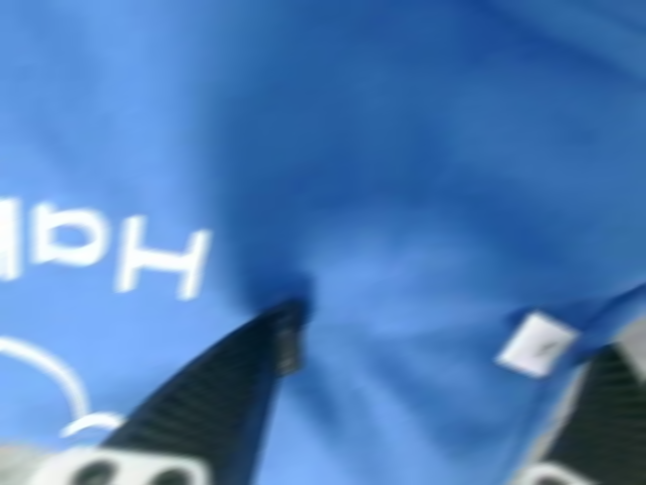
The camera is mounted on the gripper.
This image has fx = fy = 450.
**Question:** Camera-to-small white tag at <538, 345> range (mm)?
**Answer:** Around 139 mm

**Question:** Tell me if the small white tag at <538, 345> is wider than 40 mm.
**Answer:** No

